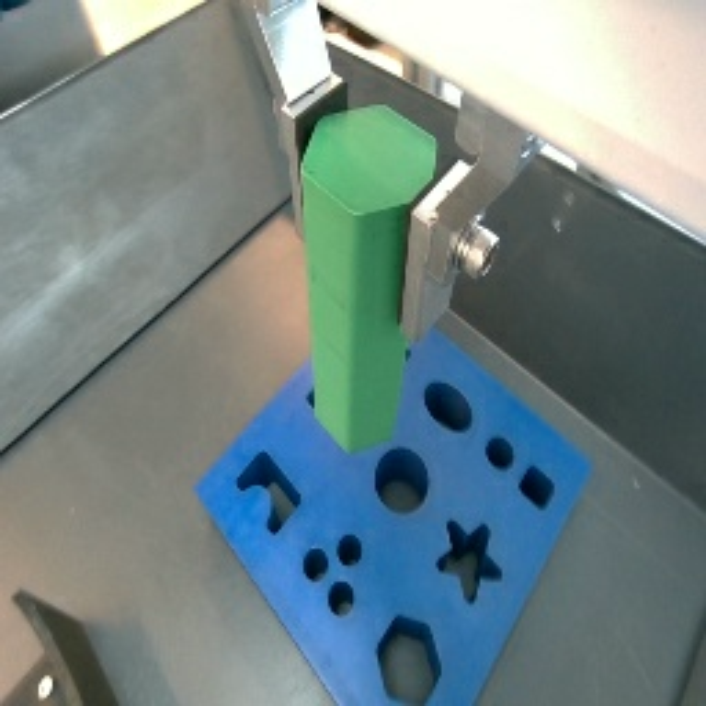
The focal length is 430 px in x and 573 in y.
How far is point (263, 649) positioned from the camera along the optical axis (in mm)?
344

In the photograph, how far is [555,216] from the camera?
14.32 inches

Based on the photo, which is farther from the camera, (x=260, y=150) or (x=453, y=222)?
(x=260, y=150)

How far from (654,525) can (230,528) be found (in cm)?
36.2

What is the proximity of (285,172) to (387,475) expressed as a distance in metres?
0.388

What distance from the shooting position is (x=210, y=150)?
0.550m

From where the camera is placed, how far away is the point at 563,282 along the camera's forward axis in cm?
38.4

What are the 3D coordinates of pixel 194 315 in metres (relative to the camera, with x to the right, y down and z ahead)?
(-0.179, -0.033, 0.510)

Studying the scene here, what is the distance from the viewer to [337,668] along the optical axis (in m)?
0.292

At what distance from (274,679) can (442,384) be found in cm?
23.0

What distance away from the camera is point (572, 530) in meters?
0.373

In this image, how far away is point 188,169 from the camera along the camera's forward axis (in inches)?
20.99

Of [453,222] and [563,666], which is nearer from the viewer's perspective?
[453,222]

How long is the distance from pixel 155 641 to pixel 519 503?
307mm

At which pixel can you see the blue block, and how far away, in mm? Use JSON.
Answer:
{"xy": [415, 528], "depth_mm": 332}

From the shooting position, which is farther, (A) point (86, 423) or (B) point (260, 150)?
(B) point (260, 150)

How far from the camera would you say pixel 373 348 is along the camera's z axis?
146 millimetres

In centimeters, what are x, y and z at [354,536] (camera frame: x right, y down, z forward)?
(0.7, 10.7, 33.3)
